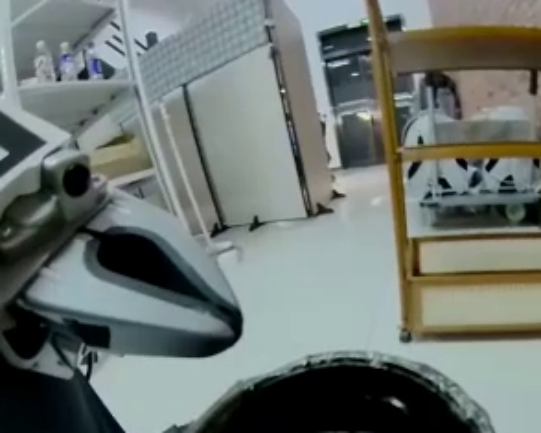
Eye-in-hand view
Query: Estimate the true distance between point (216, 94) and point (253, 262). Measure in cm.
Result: My estimate is 149.5cm.
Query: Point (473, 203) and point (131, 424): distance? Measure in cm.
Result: The distance is about 158.1cm.
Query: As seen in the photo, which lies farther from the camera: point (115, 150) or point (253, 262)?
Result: Point (253, 262), by depth.
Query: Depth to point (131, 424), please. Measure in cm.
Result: Close to 60.1cm.
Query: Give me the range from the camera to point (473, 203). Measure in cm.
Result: 113.3cm from the camera.
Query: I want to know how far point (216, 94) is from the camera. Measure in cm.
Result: It's 234.8cm away.
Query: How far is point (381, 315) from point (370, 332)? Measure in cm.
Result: Straight line: 8.4cm.
